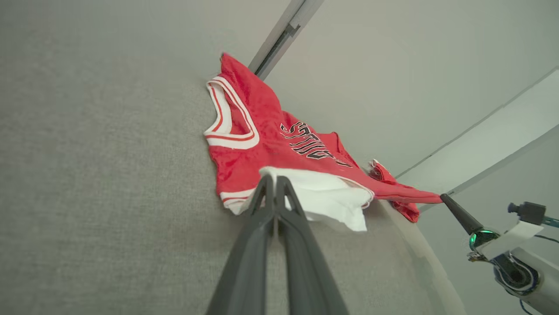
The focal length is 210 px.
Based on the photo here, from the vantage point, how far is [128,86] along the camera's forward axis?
23.6cm

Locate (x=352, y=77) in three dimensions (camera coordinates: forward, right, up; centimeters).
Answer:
(71.1, 24.2, 30.6)

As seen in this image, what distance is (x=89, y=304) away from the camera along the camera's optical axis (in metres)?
0.110

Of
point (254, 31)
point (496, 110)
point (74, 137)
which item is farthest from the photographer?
point (496, 110)

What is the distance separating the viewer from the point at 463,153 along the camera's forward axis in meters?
0.995

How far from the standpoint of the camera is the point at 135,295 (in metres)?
0.126

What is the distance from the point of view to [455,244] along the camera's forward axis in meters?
1.010

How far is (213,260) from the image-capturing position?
0.563 feet

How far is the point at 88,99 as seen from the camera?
19.5 cm

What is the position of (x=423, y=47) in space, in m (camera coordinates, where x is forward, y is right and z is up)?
(0.674, 0.466, 0.396)

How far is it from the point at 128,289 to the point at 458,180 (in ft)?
4.363

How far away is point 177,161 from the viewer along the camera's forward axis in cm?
21.2

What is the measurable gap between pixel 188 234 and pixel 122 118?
0.135 m

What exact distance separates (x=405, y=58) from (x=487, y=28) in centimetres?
28.6

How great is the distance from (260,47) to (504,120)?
1090mm

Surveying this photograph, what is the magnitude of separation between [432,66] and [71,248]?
986mm

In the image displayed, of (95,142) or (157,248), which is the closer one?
(157,248)

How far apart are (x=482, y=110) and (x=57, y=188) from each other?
4.419ft

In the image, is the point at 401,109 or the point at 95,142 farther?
the point at 401,109

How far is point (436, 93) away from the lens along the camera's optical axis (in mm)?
812

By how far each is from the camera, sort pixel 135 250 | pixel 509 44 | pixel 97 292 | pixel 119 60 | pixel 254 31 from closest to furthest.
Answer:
pixel 97 292 → pixel 135 250 → pixel 119 60 → pixel 254 31 → pixel 509 44

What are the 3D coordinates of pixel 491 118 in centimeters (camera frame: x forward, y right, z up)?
(92.2, 95.5, 22.7)

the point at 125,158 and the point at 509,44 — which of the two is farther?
the point at 509,44
